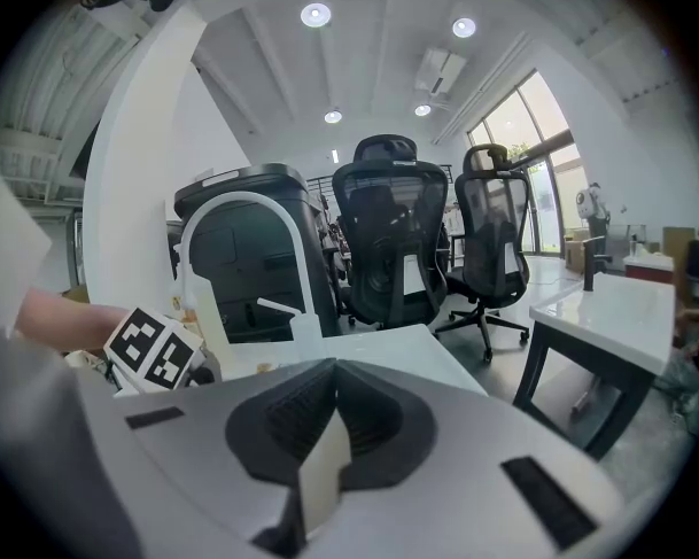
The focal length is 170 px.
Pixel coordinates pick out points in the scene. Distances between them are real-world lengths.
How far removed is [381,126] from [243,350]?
6.29 m

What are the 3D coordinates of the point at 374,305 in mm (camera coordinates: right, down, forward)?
(106, 112, 723)

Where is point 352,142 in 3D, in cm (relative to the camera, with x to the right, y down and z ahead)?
(14.1, -408.7, 439.0)

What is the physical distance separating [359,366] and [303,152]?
5.77m

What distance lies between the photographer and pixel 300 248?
11.56 inches

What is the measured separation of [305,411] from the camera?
0.08m

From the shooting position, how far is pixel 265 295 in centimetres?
53.4

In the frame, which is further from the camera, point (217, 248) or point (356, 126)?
point (356, 126)

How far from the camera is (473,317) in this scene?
1059 mm

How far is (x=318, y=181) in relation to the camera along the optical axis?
476.5 centimetres

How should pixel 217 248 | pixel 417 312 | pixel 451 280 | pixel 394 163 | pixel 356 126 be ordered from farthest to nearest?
pixel 356 126 → pixel 451 280 → pixel 417 312 → pixel 394 163 → pixel 217 248

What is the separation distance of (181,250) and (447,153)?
7.19m

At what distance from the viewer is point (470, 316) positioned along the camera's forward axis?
3.545 ft

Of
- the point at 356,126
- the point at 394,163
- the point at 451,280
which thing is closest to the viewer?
the point at 394,163

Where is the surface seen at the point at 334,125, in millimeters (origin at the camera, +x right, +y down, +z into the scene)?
(-386, -4460, 4020)

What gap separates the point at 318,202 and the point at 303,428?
0.76m

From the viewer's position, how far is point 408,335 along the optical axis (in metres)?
0.37

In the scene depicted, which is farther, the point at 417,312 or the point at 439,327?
the point at 439,327

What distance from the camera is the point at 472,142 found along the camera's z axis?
391.1 centimetres

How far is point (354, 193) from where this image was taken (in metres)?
0.61

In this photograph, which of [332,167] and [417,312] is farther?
[332,167]

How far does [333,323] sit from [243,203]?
54.2 cm

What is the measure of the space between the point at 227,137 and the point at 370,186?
2.67 m
